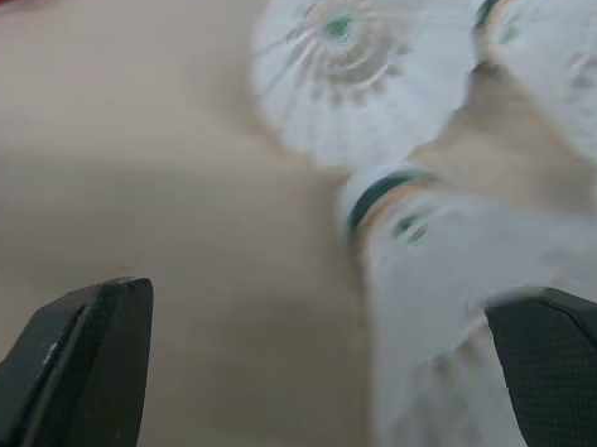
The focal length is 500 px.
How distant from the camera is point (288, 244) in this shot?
135 millimetres

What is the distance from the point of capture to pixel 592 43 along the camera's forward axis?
14.3 cm

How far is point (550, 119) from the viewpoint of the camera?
0.524 ft

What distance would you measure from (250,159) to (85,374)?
107mm

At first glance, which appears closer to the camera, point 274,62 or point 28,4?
point 274,62

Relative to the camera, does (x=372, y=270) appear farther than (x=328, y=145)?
No

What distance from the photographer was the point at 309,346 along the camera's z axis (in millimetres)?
112

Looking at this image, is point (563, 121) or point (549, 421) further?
point (563, 121)

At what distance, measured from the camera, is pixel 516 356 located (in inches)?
3.51

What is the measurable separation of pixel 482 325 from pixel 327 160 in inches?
2.85

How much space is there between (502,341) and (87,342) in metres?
0.07

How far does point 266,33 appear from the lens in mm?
160

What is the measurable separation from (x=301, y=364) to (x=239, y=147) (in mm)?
81

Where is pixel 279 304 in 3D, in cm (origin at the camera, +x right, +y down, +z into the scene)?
(-0.5, 2.0, 12.0)

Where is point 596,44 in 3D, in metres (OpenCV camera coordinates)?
(0.082, -0.049, 0.143)

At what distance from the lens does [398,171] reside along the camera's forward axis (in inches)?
5.23

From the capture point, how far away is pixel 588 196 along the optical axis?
0.470 ft
